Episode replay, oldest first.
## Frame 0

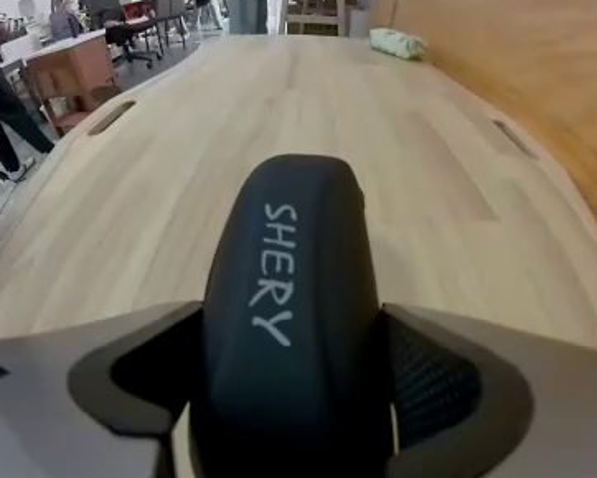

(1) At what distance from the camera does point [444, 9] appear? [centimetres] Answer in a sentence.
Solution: That's 47.1 centimeters.
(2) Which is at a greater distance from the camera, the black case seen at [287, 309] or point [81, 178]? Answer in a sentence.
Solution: I think point [81, 178].
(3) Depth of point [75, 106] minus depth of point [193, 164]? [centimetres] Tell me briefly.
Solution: 111.3 centimeters more distance.
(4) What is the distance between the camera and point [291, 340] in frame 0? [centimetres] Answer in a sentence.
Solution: I'd say 8.8 centimeters.
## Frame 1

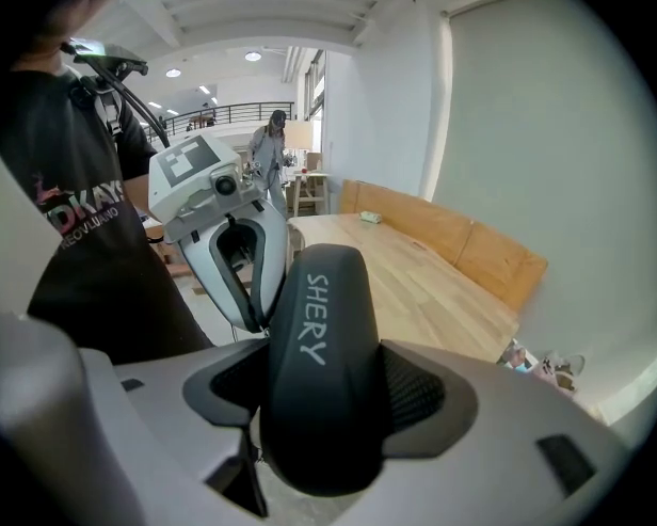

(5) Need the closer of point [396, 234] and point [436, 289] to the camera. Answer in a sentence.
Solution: That would be point [436, 289].
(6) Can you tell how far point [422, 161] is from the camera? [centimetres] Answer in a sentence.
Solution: Its depth is about 88.9 centimeters.
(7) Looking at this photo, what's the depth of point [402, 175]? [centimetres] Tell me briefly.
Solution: Close to 109.9 centimeters.
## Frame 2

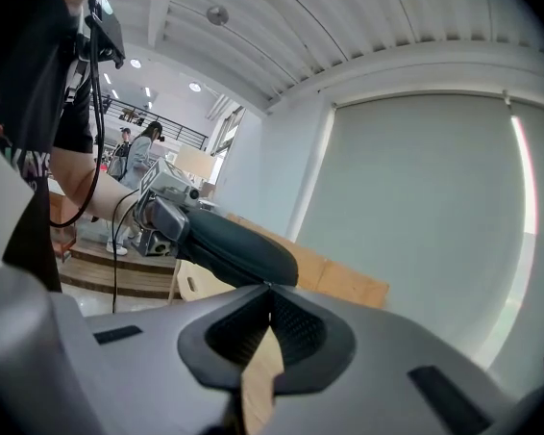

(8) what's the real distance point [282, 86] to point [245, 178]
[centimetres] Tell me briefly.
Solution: Roughly 149.0 centimeters.
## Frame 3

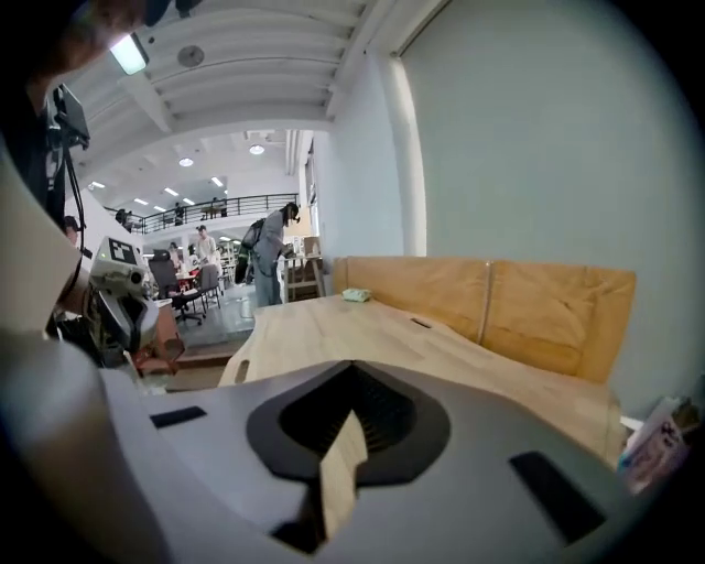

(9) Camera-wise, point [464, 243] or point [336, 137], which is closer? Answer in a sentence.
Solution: The nearer one is point [464, 243].
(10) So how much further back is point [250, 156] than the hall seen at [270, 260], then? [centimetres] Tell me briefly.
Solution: Roughly 300.6 centimeters.
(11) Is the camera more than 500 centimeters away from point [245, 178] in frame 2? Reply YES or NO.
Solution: NO
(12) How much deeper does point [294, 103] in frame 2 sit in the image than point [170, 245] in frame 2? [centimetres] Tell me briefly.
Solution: 144.4 centimeters, approximately.
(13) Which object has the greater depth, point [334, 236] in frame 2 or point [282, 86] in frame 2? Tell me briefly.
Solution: Farther: point [282, 86] in frame 2
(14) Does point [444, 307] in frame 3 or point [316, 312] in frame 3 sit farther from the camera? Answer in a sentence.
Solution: I'd go with point [316, 312] in frame 3.
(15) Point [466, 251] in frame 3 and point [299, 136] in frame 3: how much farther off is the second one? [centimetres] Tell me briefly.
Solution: 349.8 centimeters.
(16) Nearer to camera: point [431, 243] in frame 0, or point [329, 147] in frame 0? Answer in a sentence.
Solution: Point [431, 243] in frame 0 is nearer the lens.
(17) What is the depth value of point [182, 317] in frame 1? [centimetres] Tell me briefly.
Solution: Depth: 18.7 centimeters.
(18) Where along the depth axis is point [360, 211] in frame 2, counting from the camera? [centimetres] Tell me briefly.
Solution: Roughly 100.6 centimeters from the viewpoint.
